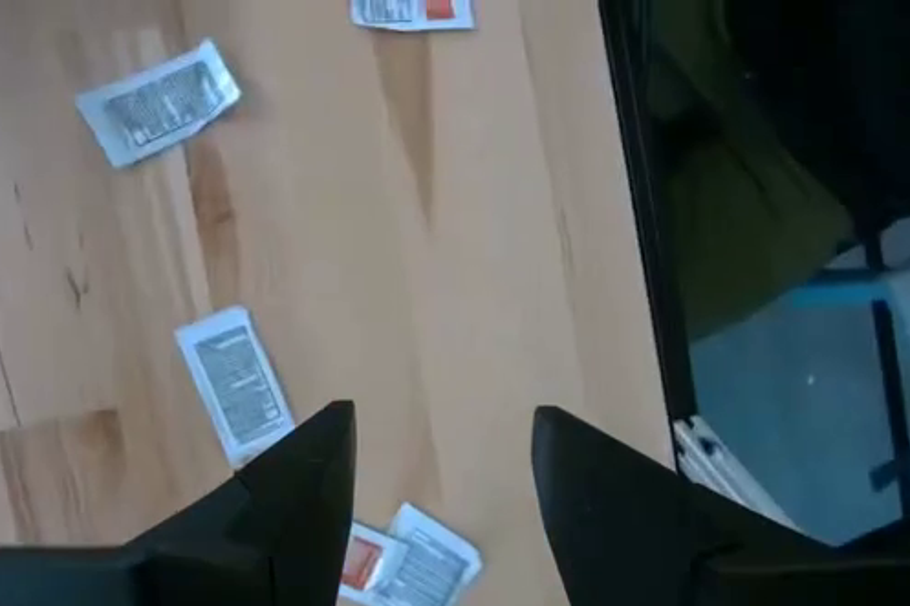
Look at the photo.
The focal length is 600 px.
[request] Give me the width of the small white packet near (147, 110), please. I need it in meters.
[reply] The real-world width of the small white packet near (147, 110) is close to 0.031 meters.
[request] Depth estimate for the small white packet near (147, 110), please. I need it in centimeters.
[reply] In camera coordinates, the small white packet near (147, 110) has a depth of 24.5 centimeters.
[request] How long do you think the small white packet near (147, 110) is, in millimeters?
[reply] Along its longest axis, the small white packet near (147, 110) measures 60 millimeters.
